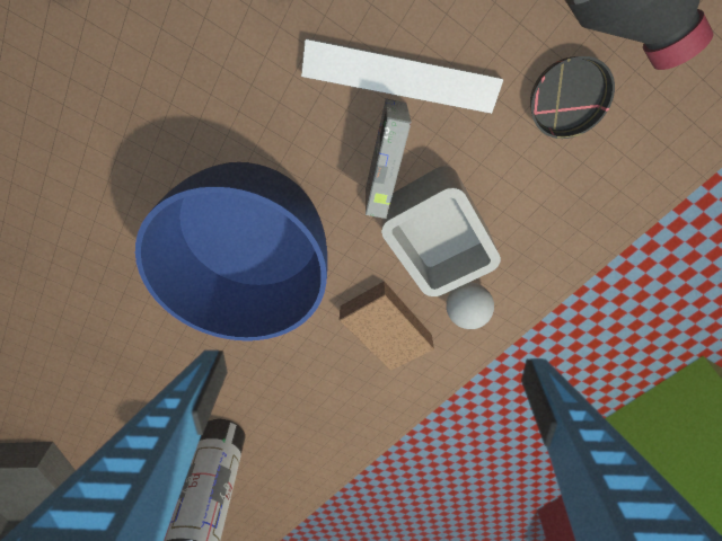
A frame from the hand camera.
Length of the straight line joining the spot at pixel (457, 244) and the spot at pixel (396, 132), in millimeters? 122
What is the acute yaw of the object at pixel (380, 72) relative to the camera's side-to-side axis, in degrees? 10
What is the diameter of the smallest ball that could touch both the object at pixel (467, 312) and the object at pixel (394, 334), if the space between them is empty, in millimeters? 32
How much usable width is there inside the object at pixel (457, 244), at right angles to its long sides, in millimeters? 50
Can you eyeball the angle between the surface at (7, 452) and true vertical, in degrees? 0
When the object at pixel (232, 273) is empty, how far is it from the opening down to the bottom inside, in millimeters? 57
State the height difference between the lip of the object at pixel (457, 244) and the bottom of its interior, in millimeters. 30
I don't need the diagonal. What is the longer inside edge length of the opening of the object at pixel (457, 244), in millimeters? 66
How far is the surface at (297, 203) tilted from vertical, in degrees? 4
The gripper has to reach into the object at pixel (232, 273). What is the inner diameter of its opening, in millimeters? 125
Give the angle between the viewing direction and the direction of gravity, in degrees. 36
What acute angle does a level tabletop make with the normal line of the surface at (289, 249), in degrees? 90
